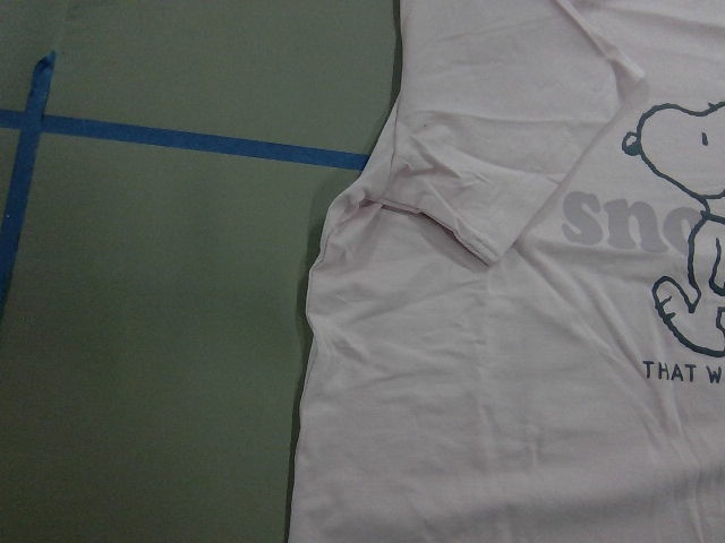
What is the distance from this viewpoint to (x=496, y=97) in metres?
0.328

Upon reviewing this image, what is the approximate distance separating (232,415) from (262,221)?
0.105 meters

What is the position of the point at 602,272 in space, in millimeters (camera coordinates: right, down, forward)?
(144, -2, 317)

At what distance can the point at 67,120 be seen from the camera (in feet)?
0.937

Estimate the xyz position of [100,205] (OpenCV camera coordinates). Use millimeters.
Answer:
(-140, -37, 281)

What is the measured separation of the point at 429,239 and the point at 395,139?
0.061 meters

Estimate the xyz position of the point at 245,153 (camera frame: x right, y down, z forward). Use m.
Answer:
(-0.066, -0.068, 0.297)

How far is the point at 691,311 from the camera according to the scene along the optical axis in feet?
1.064

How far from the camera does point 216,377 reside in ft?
0.904

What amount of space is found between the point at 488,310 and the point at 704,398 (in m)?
0.143

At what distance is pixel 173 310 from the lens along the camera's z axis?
277 mm

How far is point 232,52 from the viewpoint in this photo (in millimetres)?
307

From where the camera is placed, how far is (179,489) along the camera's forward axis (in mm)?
265

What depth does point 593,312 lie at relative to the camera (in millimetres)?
312

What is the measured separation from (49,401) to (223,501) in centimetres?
10.0

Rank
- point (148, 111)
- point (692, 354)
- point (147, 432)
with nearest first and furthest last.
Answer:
point (147, 432), point (148, 111), point (692, 354)

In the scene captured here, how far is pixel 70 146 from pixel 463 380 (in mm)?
251

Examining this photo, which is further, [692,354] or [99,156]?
[692,354]

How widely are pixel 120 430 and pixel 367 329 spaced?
0.136m

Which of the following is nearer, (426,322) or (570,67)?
(426,322)

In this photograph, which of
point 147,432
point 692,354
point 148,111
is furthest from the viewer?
point 692,354

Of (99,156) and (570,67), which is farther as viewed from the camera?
(570,67)

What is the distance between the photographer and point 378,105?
12.45 inches
